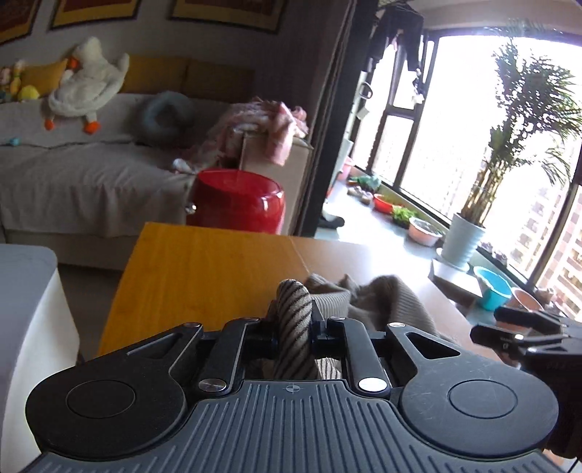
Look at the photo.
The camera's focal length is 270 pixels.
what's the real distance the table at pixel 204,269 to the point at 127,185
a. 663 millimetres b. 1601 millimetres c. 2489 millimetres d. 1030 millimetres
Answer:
a.
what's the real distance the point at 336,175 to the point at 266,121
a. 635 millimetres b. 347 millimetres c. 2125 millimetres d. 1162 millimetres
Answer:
d.
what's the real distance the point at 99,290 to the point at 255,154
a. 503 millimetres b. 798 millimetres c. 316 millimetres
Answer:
b.
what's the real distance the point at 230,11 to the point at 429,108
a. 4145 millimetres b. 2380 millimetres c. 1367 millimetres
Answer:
b.
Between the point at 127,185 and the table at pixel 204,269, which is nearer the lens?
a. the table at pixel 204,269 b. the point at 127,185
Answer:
a.
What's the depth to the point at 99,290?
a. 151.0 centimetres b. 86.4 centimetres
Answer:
b.
